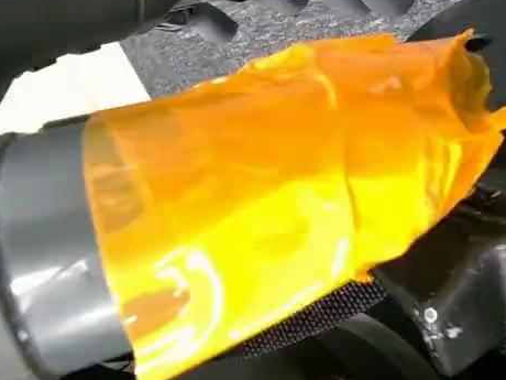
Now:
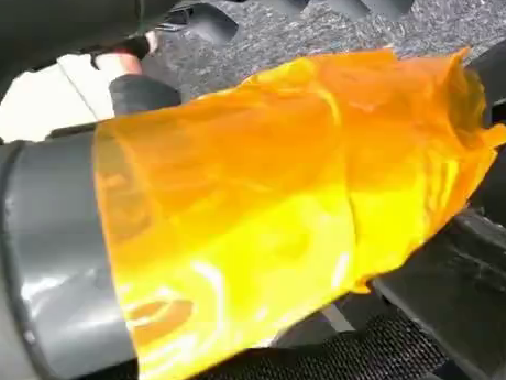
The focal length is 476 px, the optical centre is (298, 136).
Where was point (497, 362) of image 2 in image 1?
[431, 289]
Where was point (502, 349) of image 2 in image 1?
[438, 278]
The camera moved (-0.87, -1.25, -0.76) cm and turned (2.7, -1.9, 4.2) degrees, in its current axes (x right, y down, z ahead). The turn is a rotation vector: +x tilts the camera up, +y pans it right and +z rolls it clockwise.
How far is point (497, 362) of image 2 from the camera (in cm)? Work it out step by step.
In image 1: (431, 289)
Lens distortion: small
With the camera's turn undone = (431, 289) rotated by (-2.7, 1.9, -4.2) degrees = (463, 305)
Parallax in y = 305 - 362 = -57 px
Pixels from centre = 305 - 136 = 169 px
Depth = (focal length * move down - pixels from centre * move ahead) / parallax = (476 * (-1.25) - 169 * (-0.76)) / (-57) = (-595 - (-128.44)) / (-57) = -466.56 / (-57) = 8.2 cm
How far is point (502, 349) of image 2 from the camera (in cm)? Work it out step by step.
In image 1: (438, 278)
Lens distortion: small
With the camera's turn undone = (438, 278) rotated by (-2.7, 1.9, -4.2) degrees = (469, 293)
Parallax in y = 293 - 349 = -56 px
Pixels from centre = 293 - 136 = 157 px
Depth = (focal length * move down - pixels from centre * move ahead) / parallax = (476 * (-1.25) - 157 * (-0.76)) / (-56) = (-595 - (-119.32)) / (-56) = -475.68 / (-56) = 8.5 cm
